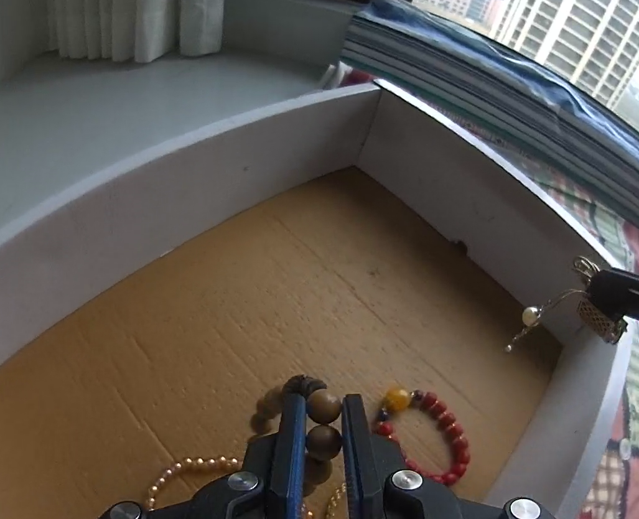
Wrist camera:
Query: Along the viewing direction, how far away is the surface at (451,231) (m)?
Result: Around 0.36 meters
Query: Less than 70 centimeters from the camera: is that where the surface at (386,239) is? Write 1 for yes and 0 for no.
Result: 1
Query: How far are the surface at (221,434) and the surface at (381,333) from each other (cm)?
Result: Around 14 centimeters
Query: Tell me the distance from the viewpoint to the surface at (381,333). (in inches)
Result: Around 11 inches
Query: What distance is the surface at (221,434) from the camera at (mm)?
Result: Around 213 millimeters
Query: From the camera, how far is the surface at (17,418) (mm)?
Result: Around 183 millimeters
